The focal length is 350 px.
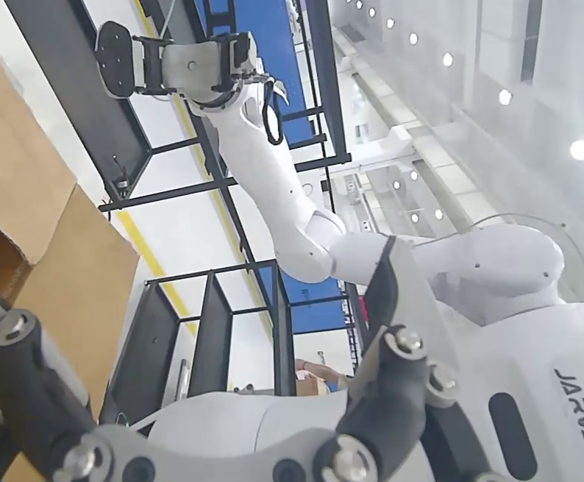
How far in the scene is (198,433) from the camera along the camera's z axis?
18.38 inches

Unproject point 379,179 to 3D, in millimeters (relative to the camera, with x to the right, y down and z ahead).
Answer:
(1325, -958, 5772)

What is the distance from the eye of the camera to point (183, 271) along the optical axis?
237.2 centimetres

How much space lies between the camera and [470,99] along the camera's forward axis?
526.4 cm

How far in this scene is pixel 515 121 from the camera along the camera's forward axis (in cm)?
487.6

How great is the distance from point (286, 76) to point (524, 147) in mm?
3569

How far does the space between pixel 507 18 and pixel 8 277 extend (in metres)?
5.729

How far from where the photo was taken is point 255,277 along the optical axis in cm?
391.2

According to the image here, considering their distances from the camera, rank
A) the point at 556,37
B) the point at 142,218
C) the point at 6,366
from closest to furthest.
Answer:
the point at 6,366
the point at 142,218
the point at 556,37

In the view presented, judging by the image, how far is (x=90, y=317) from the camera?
0.290 meters

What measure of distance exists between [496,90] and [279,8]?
358.9cm

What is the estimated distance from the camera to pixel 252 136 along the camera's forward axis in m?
0.419

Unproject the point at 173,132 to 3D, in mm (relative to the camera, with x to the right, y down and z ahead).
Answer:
(-976, -905, 2786)

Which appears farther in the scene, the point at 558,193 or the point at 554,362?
the point at 558,193

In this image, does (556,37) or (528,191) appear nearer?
(556,37)

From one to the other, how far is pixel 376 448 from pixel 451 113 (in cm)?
628.5

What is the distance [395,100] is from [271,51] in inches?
146.27

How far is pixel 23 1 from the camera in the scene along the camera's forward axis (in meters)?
0.726

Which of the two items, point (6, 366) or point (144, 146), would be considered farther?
point (144, 146)

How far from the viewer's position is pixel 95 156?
94.2 centimetres

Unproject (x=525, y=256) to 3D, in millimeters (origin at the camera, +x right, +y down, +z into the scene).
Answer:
(276, 18, 474)

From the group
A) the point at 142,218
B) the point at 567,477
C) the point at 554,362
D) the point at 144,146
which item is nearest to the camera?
the point at 567,477

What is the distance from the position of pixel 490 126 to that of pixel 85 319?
19.259ft
